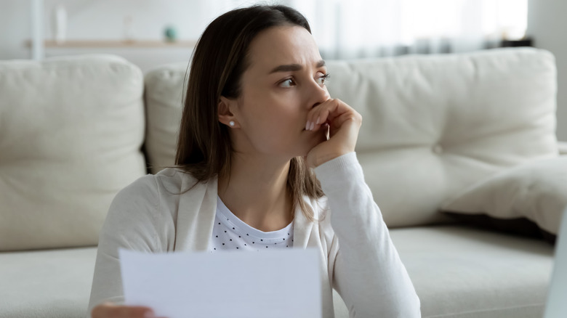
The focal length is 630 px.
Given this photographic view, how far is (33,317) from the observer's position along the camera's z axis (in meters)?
1.28

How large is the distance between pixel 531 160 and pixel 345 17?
1929mm

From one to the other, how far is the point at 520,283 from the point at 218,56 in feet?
2.91

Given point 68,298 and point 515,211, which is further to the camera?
point 515,211

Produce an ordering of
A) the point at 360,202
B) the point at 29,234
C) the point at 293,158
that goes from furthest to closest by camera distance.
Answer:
the point at 29,234 → the point at 293,158 → the point at 360,202

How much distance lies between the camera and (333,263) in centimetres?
121

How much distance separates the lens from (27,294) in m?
1.34

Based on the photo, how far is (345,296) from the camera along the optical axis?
1141 mm

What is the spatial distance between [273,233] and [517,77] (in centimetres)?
126

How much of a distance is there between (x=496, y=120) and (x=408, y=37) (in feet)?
5.97

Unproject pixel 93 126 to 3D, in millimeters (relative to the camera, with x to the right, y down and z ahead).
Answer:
(-533, -91, 1757)

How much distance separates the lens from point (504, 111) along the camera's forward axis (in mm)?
2039

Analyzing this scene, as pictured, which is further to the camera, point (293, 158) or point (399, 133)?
point (399, 133)

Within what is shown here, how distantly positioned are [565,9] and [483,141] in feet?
5.15

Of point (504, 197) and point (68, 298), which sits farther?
point (504, 197)

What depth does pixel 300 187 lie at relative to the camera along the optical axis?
1.26m

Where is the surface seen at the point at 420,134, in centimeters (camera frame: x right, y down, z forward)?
(44, -8, 200)

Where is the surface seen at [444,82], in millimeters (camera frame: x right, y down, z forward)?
(522, -249, 2031)

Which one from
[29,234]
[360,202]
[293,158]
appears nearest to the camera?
[360,202]

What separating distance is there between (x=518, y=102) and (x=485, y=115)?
0.13m

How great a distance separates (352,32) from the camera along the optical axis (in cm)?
372

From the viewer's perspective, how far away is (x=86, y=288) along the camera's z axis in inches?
54.3

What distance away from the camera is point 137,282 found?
65 cm
